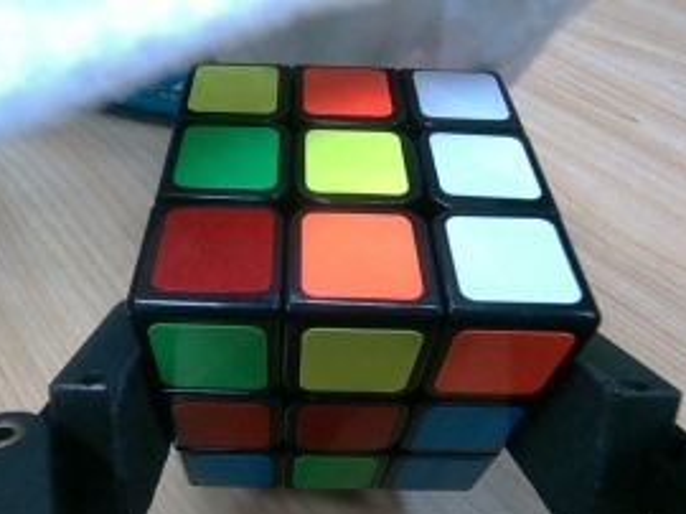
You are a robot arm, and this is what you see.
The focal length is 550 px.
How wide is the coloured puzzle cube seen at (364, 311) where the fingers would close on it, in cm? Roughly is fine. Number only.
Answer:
5
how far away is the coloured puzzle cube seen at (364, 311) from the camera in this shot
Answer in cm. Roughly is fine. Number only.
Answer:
6
